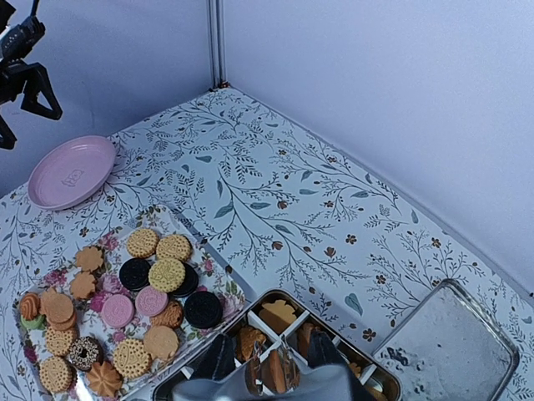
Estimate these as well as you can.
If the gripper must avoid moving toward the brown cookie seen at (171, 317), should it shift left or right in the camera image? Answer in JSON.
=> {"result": "right"}
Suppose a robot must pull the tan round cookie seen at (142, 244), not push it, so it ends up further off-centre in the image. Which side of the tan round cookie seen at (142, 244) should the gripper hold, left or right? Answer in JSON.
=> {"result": "left"}
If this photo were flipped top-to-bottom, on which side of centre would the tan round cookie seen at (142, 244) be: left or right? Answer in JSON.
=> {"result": "left"}
